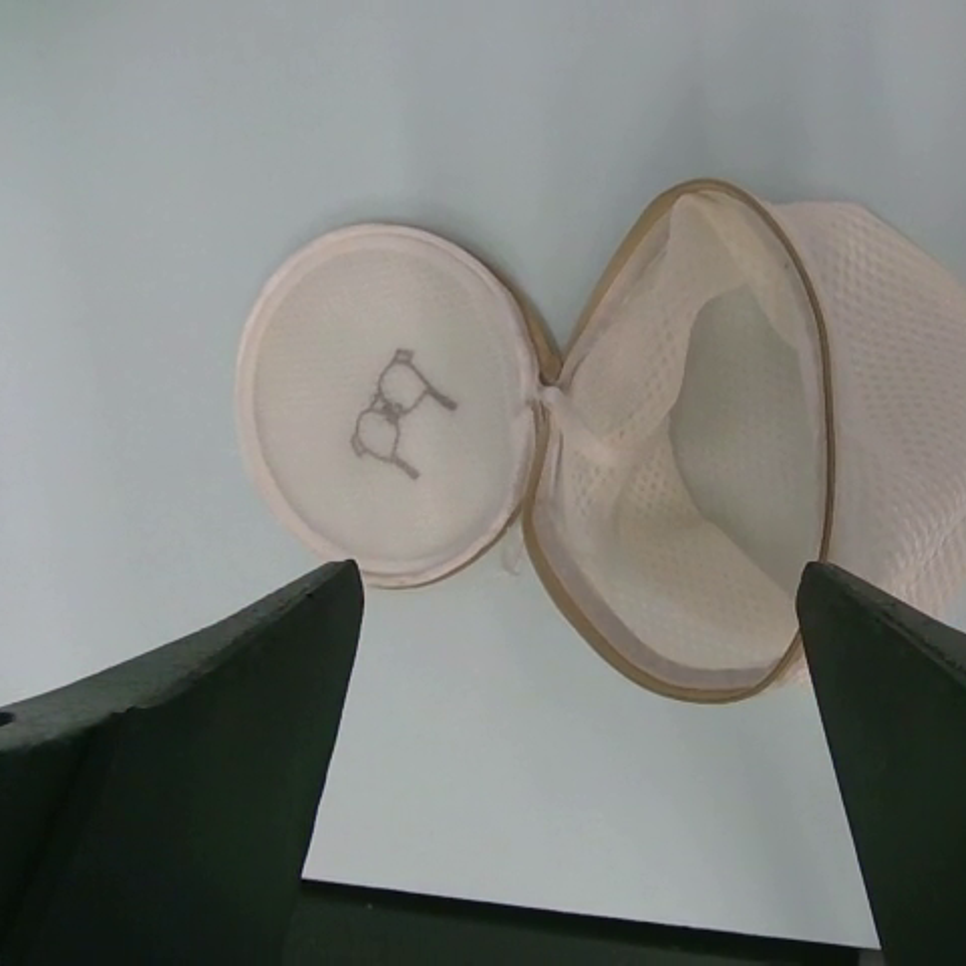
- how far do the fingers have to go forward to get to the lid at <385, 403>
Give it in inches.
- Projected onto the approach axis, the distance from the fingertips to the lid at <385, 403> comes to 6.9 inches.
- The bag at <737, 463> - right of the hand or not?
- Yes.
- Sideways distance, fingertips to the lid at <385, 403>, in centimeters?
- Compared with the fingertips, the lid at <385, 403> sits off to the side by 9.0 centimeters left.
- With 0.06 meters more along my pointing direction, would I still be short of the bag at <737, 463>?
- Yes.
